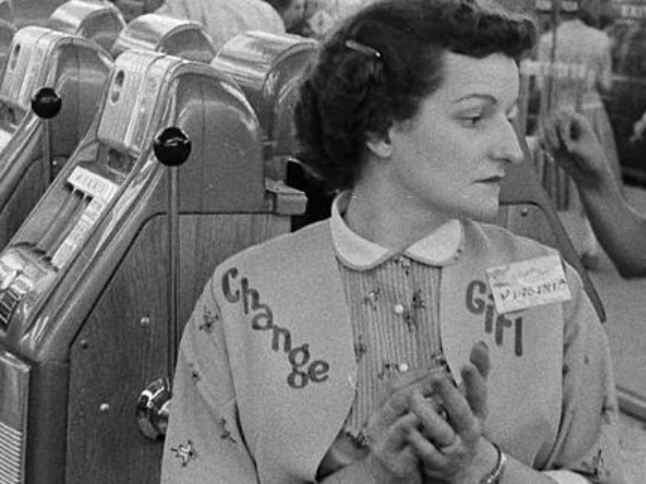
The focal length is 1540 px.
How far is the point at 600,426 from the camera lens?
1.83 meters

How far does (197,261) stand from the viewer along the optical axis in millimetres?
2229

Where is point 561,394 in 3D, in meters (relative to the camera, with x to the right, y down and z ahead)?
(0.28, 0.18, 1.81)

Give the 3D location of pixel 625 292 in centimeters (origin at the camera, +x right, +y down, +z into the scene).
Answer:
(152, 25, 775)

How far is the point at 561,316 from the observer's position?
1.82 meters

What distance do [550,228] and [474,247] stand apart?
2.37 ft

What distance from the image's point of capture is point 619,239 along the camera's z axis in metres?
2.85

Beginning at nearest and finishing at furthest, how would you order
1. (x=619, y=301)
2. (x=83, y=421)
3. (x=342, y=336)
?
(x=342, y=336) → (x=83, y=421) → (x=619, y=301)

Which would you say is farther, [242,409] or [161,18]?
[161,18]

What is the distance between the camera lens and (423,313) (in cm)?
180

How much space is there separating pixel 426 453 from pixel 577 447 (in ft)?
1.01

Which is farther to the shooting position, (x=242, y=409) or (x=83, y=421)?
(x=83, y=421)

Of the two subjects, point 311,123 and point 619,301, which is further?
point 619,301

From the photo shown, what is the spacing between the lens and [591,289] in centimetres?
250

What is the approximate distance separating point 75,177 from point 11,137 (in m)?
0.40

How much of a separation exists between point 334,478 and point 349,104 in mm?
432

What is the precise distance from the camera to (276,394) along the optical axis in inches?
68.1

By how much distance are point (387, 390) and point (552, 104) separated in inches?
241

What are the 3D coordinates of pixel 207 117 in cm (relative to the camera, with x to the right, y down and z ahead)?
(-17, -18, 224)

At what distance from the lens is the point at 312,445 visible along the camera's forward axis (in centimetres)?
172

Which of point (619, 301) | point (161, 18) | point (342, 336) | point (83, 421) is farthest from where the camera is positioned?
point (619, 301)

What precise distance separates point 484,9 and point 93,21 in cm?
173

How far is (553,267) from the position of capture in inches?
71.8
